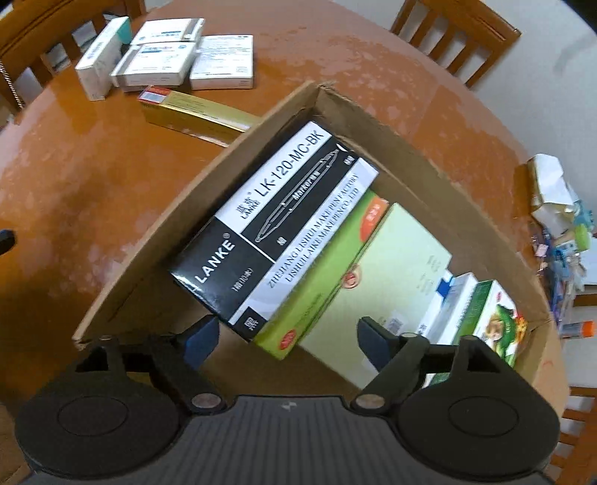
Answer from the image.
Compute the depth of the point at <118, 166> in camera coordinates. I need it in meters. 0.230 meters
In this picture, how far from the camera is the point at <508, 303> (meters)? 0.182 meters
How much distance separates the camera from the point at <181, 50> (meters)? 0.229 meters
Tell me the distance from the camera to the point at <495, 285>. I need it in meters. 0.183 meters
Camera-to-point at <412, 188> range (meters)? 0.194 meters
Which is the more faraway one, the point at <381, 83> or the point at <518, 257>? The point at <381, 83>
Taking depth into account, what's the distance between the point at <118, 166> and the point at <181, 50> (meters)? 0.148 meters
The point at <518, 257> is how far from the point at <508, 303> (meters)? 0.046 meters
